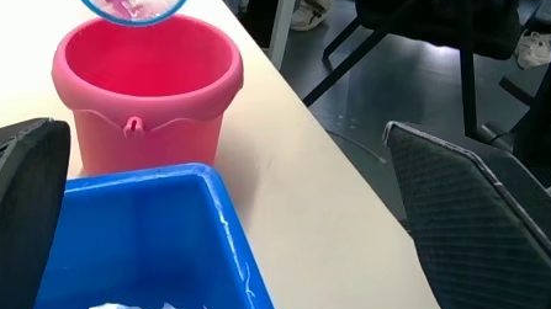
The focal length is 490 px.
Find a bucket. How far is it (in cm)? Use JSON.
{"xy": [163, 116], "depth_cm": 24.0}
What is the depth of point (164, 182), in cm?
20.8
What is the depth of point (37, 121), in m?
0.087
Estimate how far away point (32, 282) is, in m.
0.075
